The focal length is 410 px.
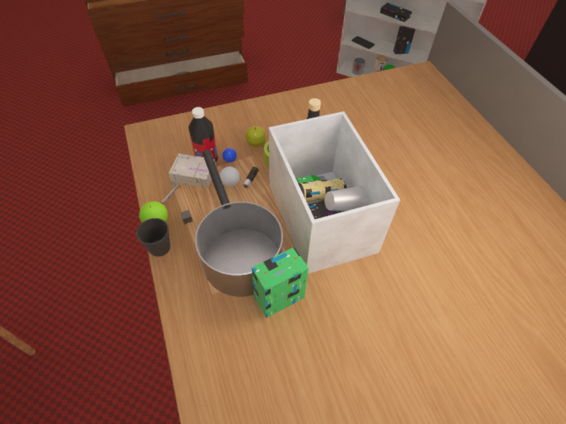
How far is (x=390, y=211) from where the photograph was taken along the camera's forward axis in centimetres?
89.7

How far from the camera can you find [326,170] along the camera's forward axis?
119.2cm

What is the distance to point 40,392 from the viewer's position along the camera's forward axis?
1.63 meters

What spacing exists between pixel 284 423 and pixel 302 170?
2.109 ft

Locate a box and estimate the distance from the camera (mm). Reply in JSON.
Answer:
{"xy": [279, 282], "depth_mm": 831}

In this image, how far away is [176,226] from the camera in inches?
42.78

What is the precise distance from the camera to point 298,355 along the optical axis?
35.08 inches

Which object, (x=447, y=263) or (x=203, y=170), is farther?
(x=203, y=170)

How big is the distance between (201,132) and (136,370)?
111.1cm

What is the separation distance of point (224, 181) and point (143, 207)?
0.22 metres

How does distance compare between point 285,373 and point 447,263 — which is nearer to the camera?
point 285,373

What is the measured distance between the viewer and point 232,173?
112.9 cm

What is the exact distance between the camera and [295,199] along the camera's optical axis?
0.92m

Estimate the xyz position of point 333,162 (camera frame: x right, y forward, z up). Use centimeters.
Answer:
(14.6, 117.4, 14.4)

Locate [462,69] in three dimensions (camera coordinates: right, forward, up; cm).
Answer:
(61.5, 140.4, 49.1)

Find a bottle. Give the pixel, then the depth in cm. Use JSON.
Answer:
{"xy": [202, 134], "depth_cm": 111.6}

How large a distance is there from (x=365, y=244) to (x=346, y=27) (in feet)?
7.10

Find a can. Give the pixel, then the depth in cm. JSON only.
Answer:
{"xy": [320, 188], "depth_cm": 105.2}

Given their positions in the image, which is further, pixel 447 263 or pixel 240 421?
pixel 447 263

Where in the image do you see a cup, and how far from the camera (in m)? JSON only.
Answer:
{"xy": [153, 234], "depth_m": 1.039}

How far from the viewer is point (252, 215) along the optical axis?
1026mm
